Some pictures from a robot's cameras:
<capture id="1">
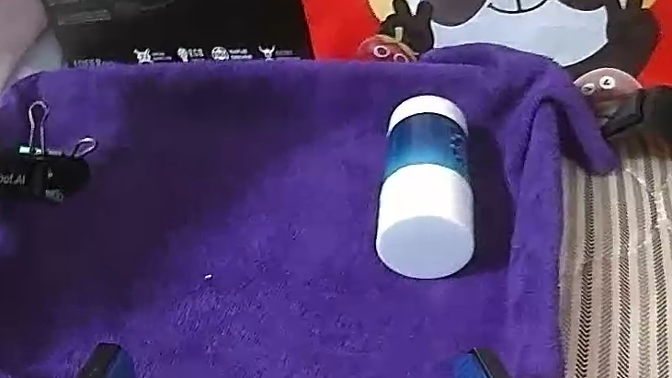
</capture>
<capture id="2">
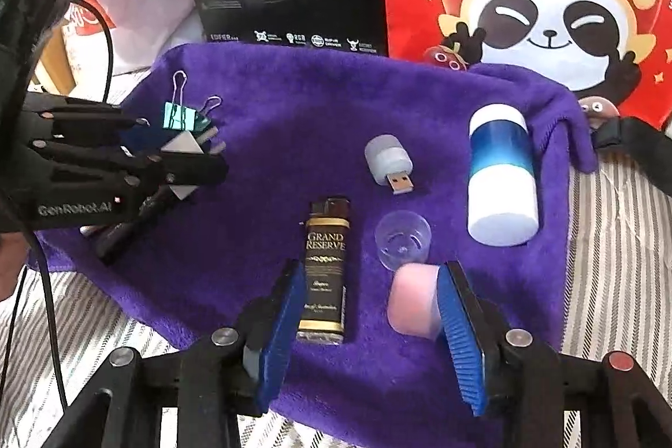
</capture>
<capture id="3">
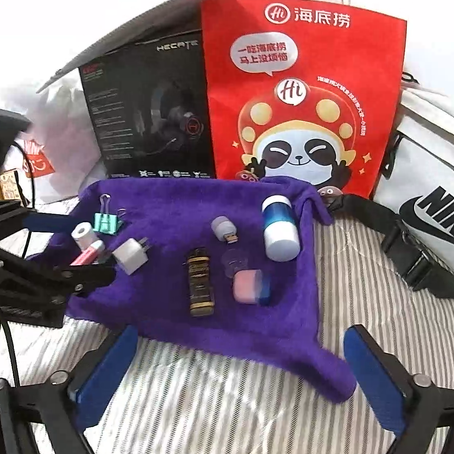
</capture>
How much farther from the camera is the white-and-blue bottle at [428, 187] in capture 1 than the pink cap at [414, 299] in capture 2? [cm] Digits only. 5.2
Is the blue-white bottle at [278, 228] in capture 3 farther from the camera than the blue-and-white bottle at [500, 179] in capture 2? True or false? True.
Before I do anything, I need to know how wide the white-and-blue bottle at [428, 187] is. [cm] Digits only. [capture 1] 3.4
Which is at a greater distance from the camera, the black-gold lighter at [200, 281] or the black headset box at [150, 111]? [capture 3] black headset box
